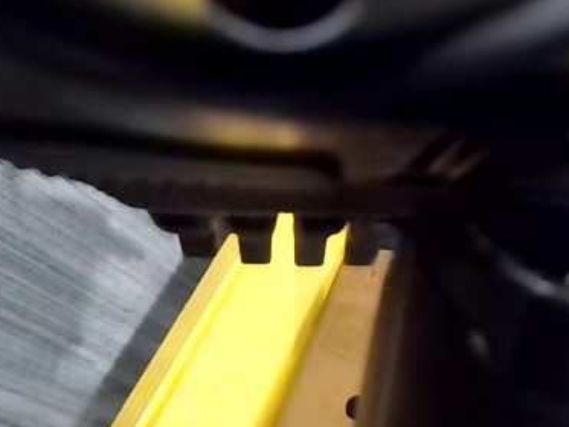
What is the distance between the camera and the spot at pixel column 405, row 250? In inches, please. 2.7 inches
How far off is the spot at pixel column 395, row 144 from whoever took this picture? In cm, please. 5.7 centimetres
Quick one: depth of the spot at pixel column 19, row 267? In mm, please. 611 millimetres
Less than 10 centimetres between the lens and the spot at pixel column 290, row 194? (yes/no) yes
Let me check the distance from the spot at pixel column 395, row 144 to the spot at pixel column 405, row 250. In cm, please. 1.8 centimetres
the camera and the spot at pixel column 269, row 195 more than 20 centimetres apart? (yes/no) no
